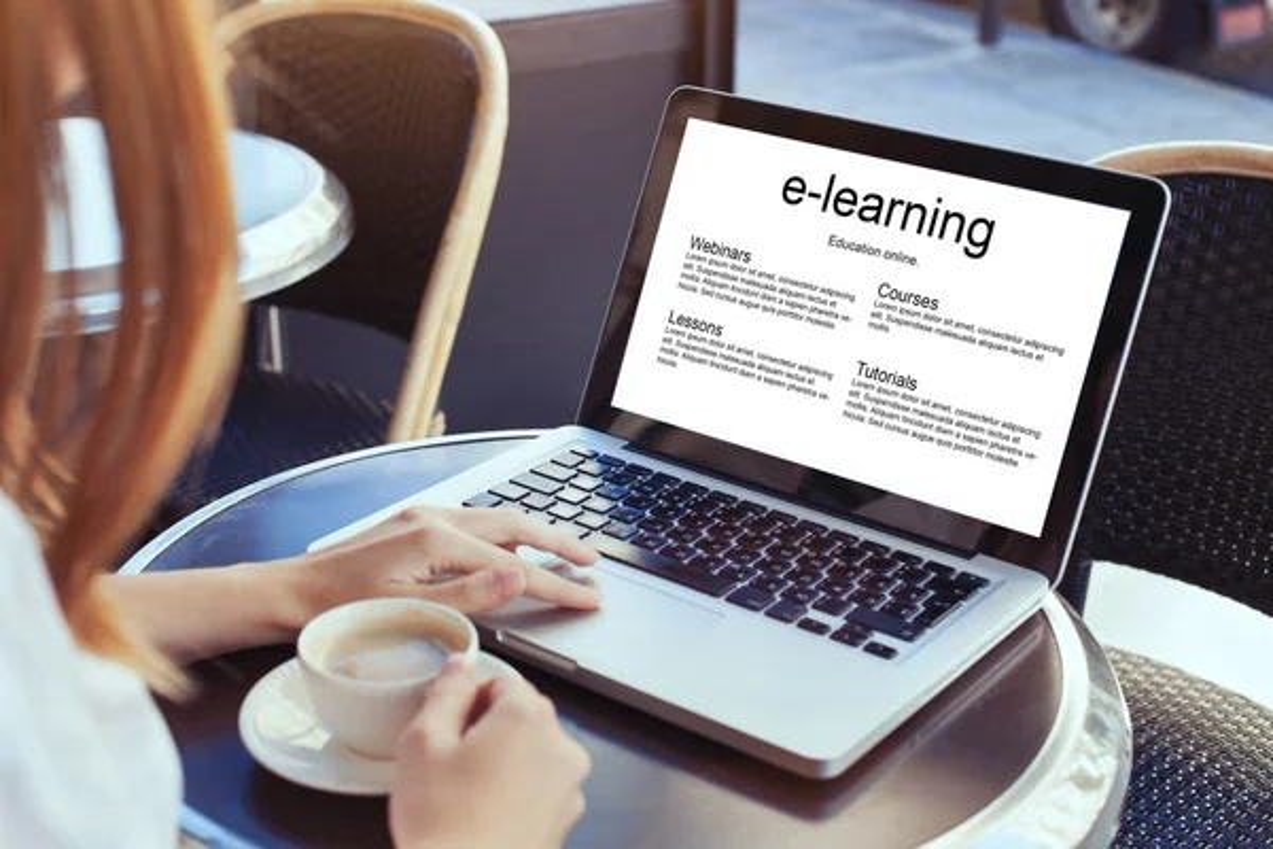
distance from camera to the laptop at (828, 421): 4.4 ft
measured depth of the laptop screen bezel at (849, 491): 4.4 ft
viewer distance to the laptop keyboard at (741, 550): 4.2 ft
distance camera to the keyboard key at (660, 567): 4.2 ft
